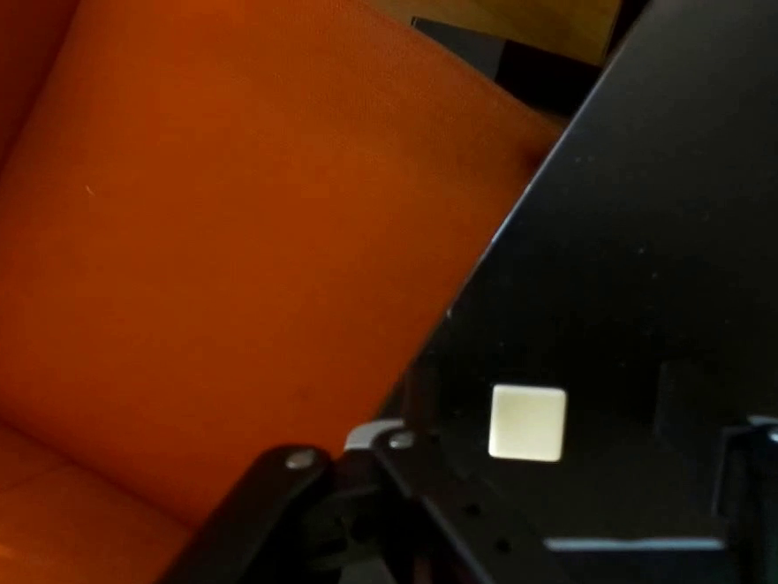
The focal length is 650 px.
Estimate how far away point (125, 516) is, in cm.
63.1
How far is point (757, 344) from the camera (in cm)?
16.7
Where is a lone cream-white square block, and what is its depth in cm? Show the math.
Position in the image: (528, 423)
Endpoints: (524, 461), (530, 386)
Size in pixels = √((530 − 524)² + (461 − 386)²) = 75 px
True size ≈ 2.1 cm
Depth = focal length × true size ÷ size in pixels = 650 × 2.1 ÷ 75 = 18.2 cm
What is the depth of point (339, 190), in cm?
59.6
